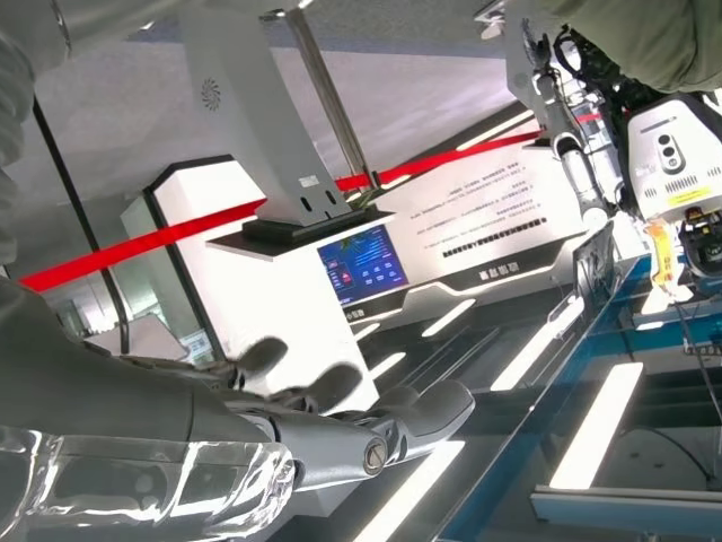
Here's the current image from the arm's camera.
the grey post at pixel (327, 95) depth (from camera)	1.91 meters.
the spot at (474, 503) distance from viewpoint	2.48 meters.
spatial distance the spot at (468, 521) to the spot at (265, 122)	2.13 meters.
